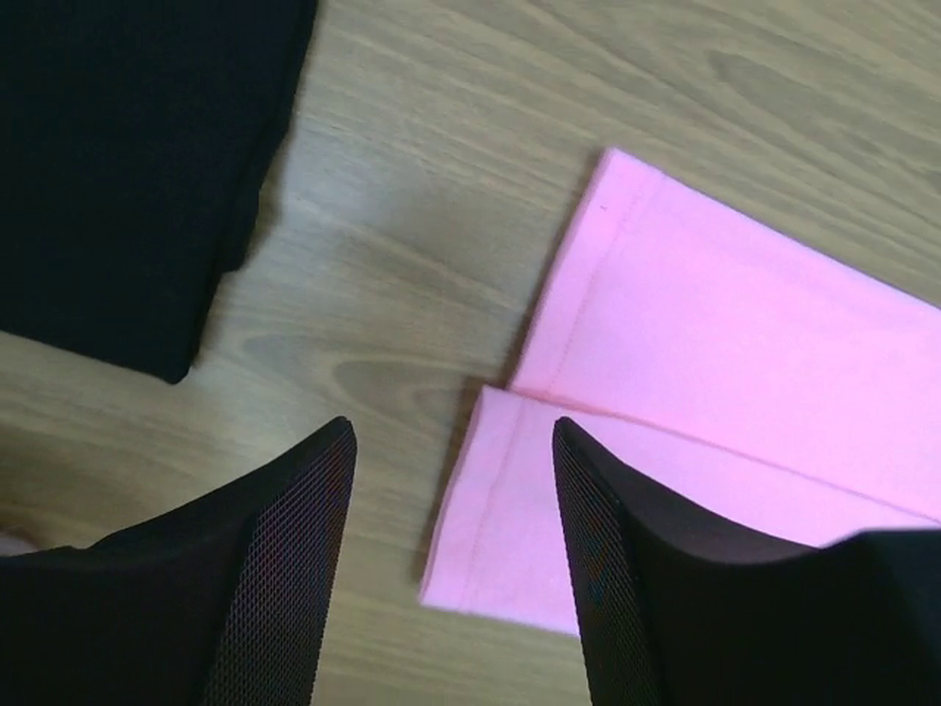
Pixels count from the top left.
Along the gripper's pointing direction, the pink cloth at (759,375) lies ahead of the fingertips by 8 cm.
Relative to the jaws, the side-to-side position of the pink cloth at (759,375) is 14 cm to the right.
